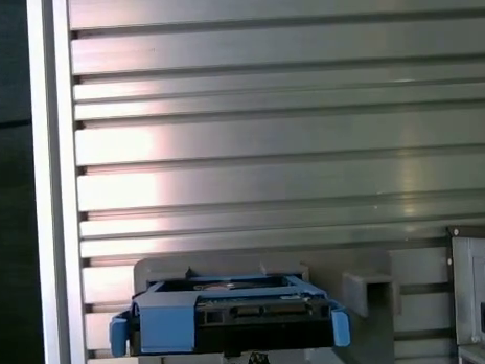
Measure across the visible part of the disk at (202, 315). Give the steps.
Actual size ≈ 11.4 cm
Edge pixels: (112, 317), (348, 312)
Size in pixels = √((348 − 112)² + (317 − 312)²) = 236 px
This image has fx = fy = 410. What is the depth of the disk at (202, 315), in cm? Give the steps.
Distance from the camera = focal length × actual size ÷ size in pixels = 410 × 11.4 ÷ 236 = 19.8 cm
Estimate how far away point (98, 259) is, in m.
0.358
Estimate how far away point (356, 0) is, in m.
0.358
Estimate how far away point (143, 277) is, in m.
0.348
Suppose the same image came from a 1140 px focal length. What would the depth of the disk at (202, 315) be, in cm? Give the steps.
Distance from the camera = focal length × actual size ÷ size in pixels = 1140 × 11.4 ÷ 236 = 55.1 cm
